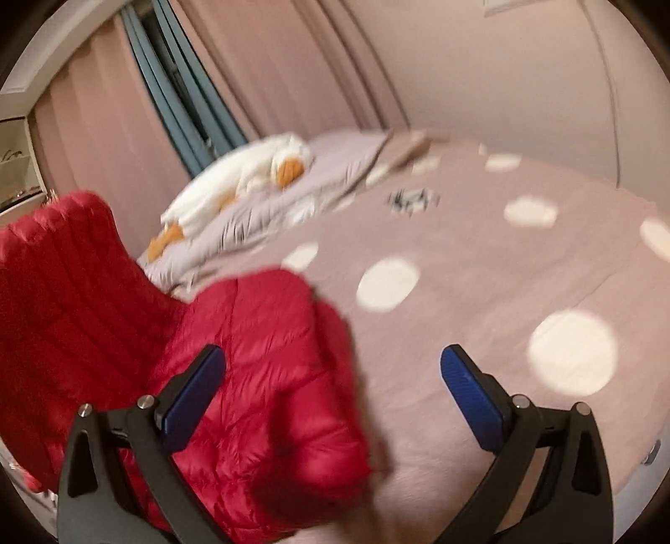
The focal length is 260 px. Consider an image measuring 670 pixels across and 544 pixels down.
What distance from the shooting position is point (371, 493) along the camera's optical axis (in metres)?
0.110

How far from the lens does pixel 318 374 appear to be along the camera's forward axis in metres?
0.157

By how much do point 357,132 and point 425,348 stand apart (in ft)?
3.859

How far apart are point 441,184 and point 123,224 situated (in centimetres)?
174.6

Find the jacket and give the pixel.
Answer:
(260,377)

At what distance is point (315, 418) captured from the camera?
0.432 ft

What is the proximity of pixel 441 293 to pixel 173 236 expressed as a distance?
33.42 inches

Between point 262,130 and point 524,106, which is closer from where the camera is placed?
point 524,106

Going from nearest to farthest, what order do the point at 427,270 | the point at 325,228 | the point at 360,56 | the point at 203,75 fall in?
the point at 427,270 → the point at 325,228 → the point at 203,75 → the point at 360,56

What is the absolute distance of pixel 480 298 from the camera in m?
0.190

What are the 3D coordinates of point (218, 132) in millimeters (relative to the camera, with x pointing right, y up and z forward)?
(-622, 769, 1122)

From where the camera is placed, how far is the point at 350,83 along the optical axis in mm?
1146

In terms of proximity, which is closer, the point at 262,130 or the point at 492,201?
the point at 492,201

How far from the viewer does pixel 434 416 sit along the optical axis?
0.136 metres

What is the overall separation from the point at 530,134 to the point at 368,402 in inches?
38.18

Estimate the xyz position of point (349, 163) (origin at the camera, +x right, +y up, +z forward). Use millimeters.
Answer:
(36, 288, 612)

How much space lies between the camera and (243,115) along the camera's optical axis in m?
1.103

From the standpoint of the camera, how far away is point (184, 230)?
74.3 centimetres
